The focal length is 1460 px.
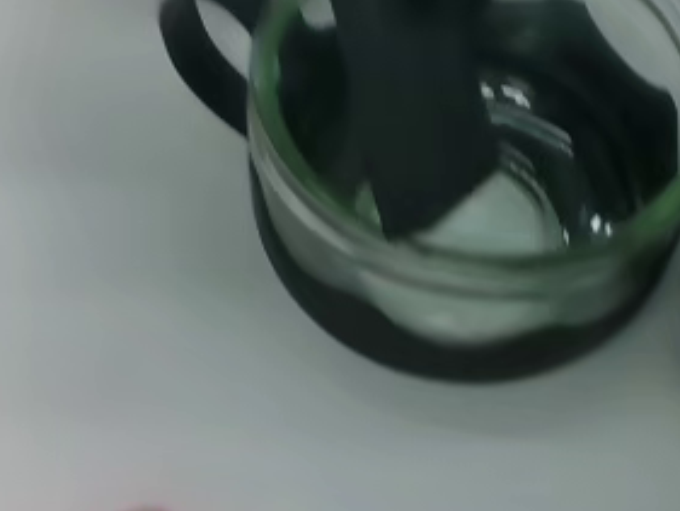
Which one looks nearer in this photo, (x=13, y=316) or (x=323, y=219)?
(x=323, y=219)

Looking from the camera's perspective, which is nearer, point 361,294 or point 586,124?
point 361,294

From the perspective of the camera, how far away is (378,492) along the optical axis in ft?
0.80

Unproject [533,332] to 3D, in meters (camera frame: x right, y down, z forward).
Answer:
(0.030, 0.012, 0.228)

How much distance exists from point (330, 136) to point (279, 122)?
0.078 ft

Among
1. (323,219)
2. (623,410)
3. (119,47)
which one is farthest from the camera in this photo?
(119,47)

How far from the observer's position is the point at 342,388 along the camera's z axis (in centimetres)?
25.3

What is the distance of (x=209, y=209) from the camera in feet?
0.89

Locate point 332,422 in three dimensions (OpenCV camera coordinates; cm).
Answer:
(-0.1, 2.8, 24.9)

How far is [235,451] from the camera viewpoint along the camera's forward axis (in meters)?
0.25

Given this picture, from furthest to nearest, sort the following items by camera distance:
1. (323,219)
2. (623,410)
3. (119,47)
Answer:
(119,47) > (623,410) > (323,219)

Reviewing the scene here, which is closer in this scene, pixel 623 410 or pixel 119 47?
pixel 623 410

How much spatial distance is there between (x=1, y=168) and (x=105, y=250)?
2.7 centimetres

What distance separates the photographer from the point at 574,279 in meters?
0.21

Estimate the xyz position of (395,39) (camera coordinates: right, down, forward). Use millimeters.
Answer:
(7, -26, 173)

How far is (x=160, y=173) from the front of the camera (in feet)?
0.90

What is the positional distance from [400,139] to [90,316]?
99 millimetres

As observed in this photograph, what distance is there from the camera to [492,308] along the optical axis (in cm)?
22.0

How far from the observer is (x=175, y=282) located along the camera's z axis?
26.2cm

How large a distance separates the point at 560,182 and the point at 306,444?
0.225 ft

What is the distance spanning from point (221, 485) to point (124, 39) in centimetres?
9.6

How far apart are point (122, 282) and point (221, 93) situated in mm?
39

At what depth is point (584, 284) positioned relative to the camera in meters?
0.22
